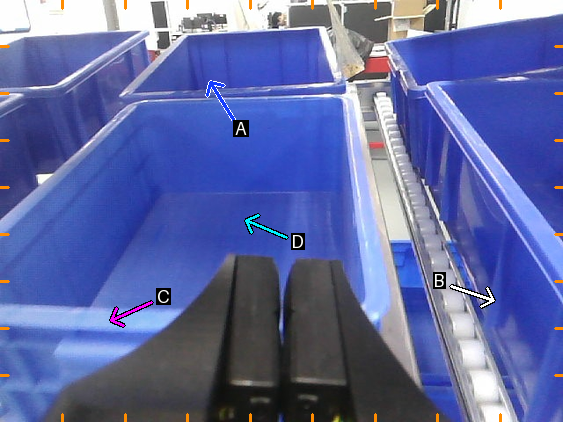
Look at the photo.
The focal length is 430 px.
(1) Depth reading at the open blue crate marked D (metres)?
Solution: 0.647
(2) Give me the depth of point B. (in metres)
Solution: 0.426
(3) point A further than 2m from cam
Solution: No.
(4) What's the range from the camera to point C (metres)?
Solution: 0.279
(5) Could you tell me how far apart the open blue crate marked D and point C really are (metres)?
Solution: 0.375
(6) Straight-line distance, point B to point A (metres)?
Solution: 0.884
